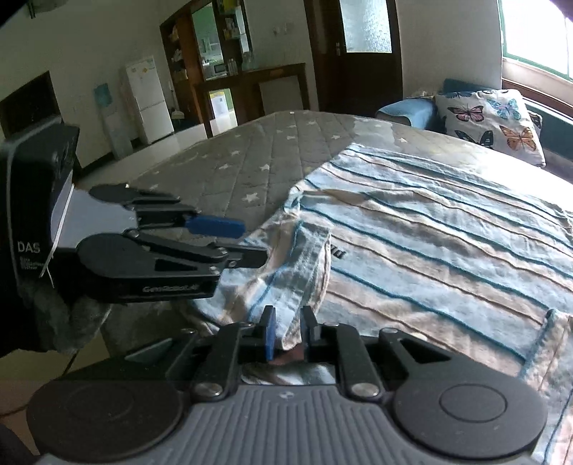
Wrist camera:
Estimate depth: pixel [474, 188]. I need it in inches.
approximately 12.2 inches
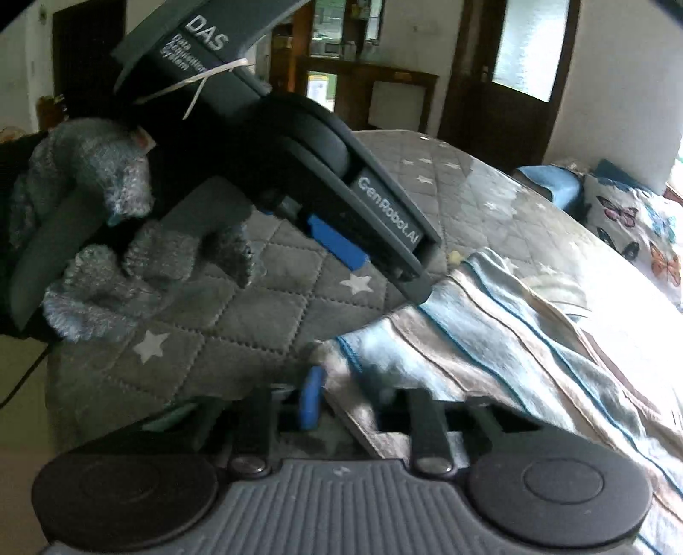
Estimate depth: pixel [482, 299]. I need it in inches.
approximately 9.0 inches
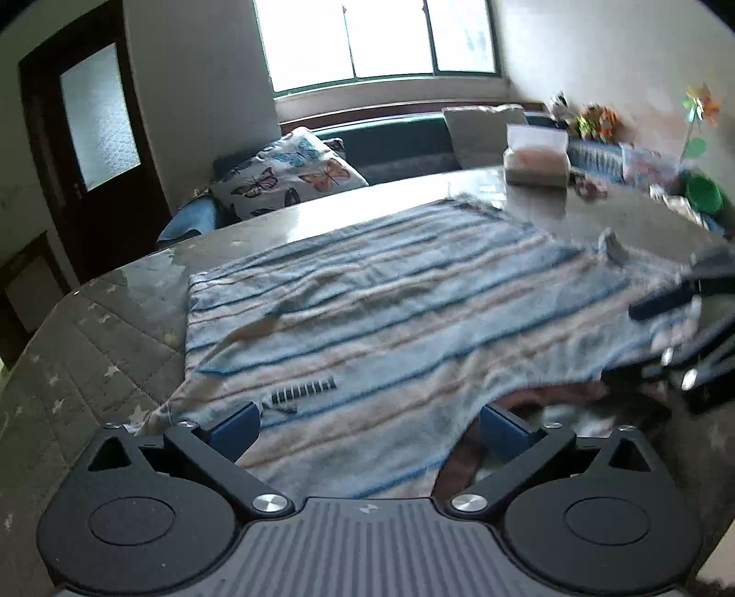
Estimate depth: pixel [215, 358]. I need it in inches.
approximately 10.0 inches
